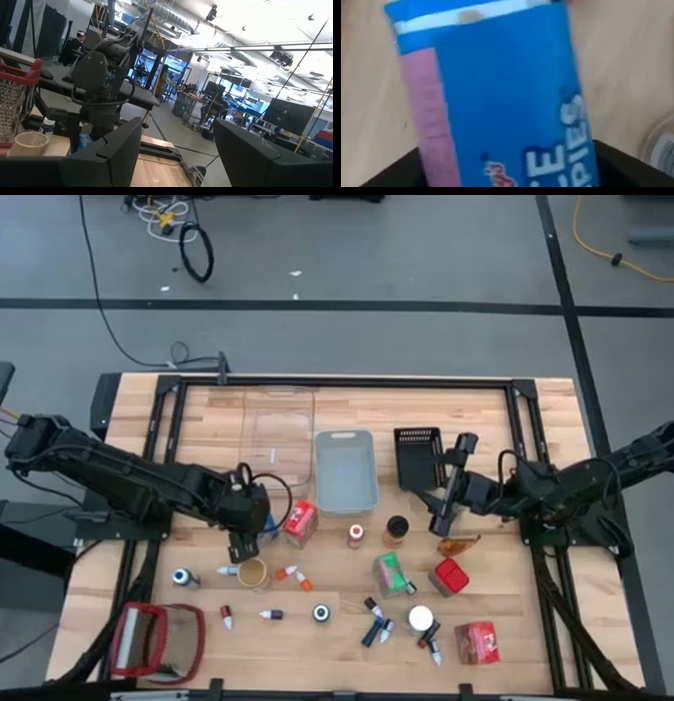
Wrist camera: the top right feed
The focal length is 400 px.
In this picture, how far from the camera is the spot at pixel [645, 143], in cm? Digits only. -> 20.8
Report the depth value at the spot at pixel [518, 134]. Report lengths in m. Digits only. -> 0.072
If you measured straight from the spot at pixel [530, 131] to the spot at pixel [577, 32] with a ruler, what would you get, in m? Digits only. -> 0.137
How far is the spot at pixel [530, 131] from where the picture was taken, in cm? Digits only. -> 7.2
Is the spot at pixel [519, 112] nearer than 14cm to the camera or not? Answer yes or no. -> Yes.
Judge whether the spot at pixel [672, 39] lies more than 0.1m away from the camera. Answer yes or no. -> Yes.
